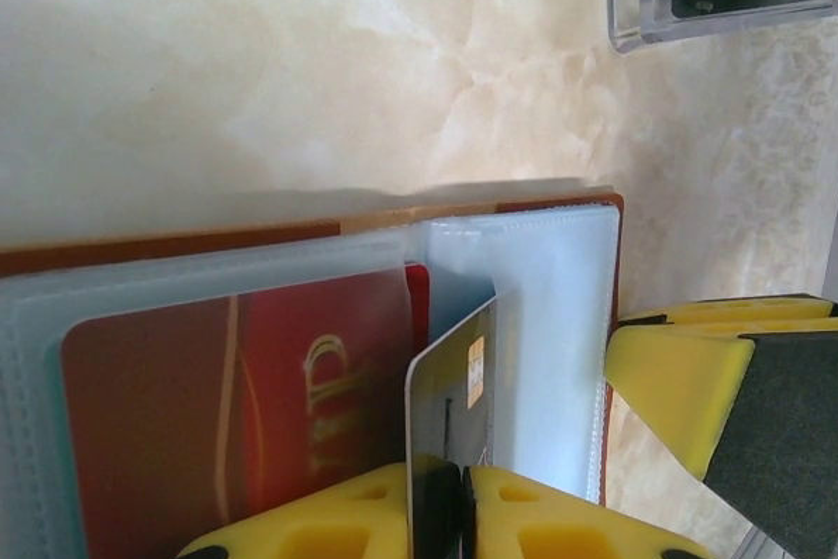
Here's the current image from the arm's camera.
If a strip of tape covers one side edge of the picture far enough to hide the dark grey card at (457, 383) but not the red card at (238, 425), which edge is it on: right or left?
right

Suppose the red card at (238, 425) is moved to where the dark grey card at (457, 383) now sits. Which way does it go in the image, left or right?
right

